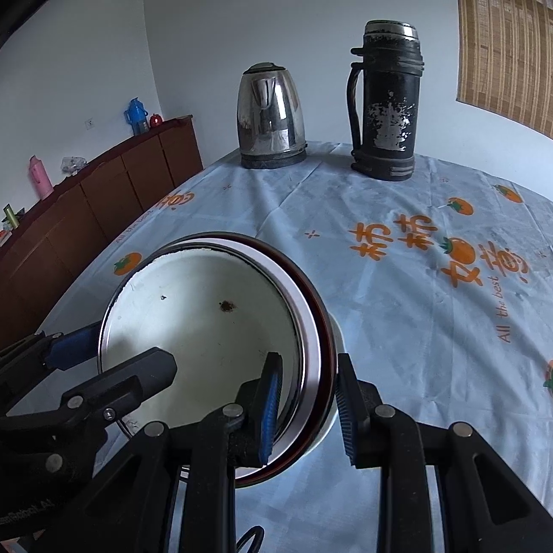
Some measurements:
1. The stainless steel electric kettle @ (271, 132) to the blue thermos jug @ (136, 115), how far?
218.2 cm.
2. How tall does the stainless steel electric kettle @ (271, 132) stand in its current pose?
22.1 cm.
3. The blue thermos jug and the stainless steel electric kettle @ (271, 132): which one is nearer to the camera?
The stainless steel electric kettle.
